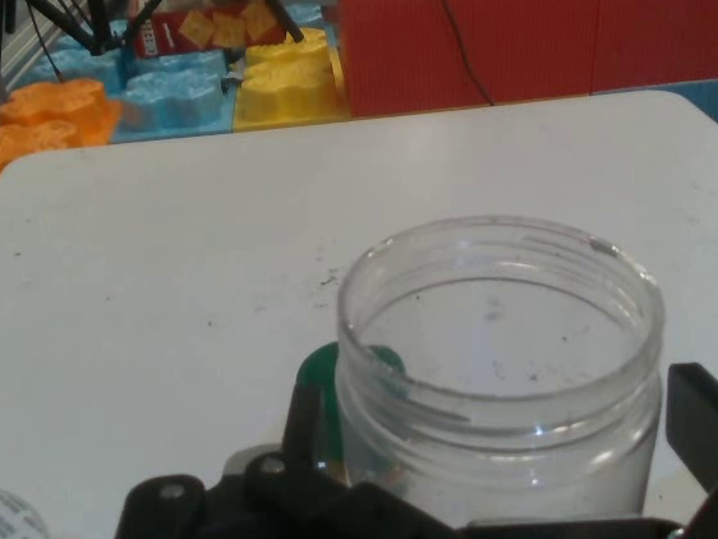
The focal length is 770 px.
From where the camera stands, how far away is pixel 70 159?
0.642 m

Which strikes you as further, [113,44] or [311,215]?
[113,44]

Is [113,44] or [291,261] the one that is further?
[113,44]

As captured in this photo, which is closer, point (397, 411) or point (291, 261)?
point (397, 411)

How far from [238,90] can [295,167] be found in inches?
18.08

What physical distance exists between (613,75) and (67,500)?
799mm

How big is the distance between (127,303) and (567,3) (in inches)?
25.33

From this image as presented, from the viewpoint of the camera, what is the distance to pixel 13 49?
1.094 metres

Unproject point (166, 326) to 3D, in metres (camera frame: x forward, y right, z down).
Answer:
(0.440, -0.109, 0.032)

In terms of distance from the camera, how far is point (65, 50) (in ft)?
3.454

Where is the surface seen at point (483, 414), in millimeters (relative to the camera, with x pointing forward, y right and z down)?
(127, 20, 24)

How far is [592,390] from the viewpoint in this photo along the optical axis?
4.99 inches

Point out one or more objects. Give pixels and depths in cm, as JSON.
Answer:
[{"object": "jar", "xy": [498, 341], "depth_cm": 18.4}, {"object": "green cap", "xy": [320, 369], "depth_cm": 25.1}]

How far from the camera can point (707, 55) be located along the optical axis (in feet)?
3.039

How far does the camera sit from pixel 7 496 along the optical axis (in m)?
0.191

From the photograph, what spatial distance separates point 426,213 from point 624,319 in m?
0.376

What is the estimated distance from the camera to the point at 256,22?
1045 millimetres

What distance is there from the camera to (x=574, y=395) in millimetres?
126
